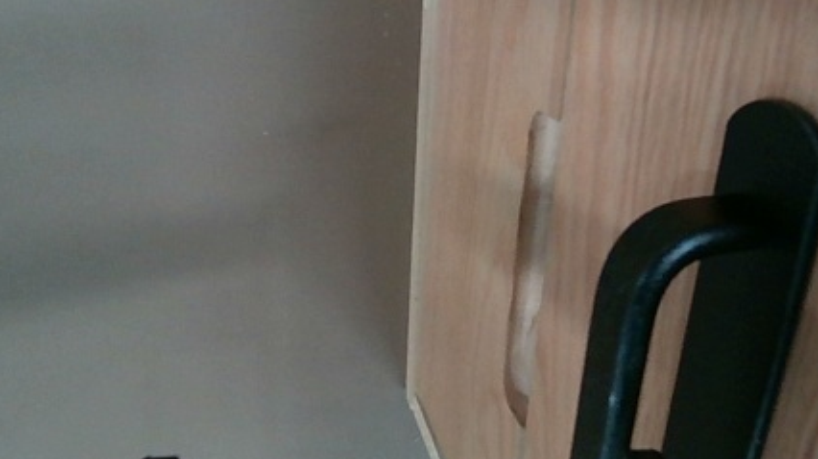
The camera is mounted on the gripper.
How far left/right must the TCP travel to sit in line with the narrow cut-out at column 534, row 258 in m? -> 0.042 to the right
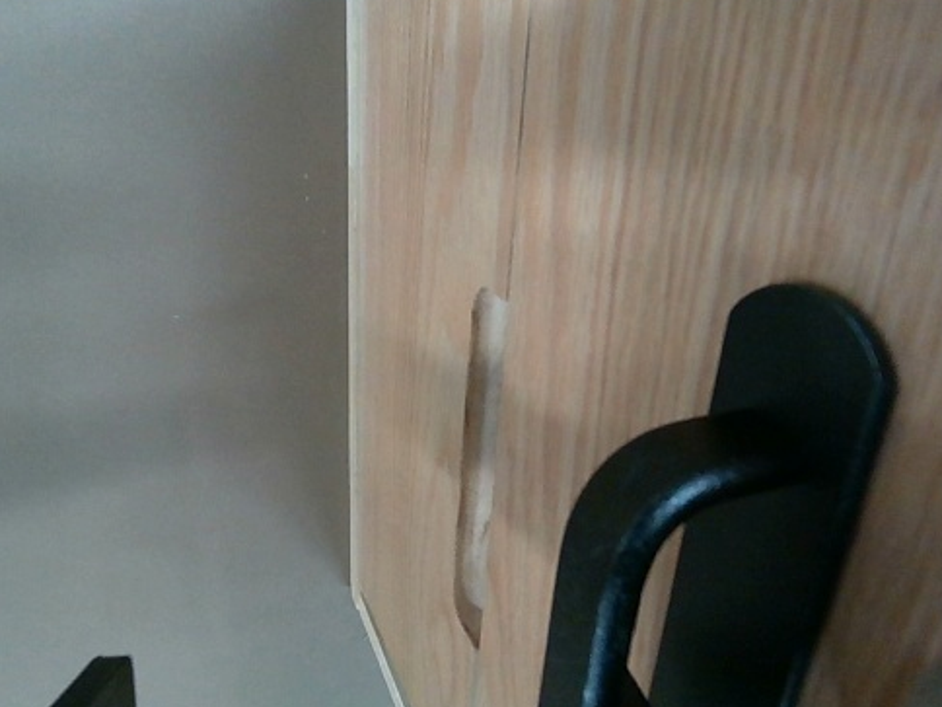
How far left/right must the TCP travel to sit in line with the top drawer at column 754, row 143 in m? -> 0.064 to the right
